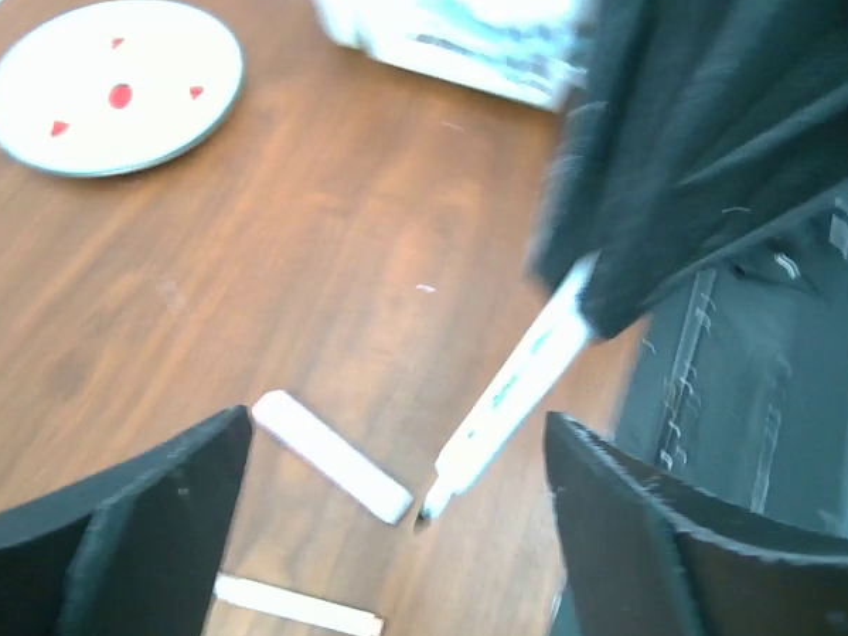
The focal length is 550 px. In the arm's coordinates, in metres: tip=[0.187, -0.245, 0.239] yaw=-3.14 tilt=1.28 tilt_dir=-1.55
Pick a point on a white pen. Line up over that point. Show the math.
White pen: at (559, 333)
Going straight down, the gripper lands at: (425, 519)
Offset right in the image ≈ 0.040 m
Offset up in the image ≈ 0.014 m
Image right, in the arm's axes = (cos(yaw), sin(yaw)) = (cos(-3.14), sin(-3.14)) = (-1.000, -0.002)
Image up, in the arm's axes = (-sin(yaw), cos(yaw)) = (0.002, -1.000)
Move = offset right × image right + offset up × image up = 0.040 × (-1.000, -0.002) + 0.014 × (0.002, -1.000) = (-0.040, -0.014) m
Goal = tip + move = (0.187, -0.245) + (-0.040, -0.014) = (0.147, -0.259) m
Length of the move = √((-0.040)² + (-0.014)²) = 0.042 m
Lined up to begin with (within 0.02 m)? 0.042 ≥ 0.02, so no
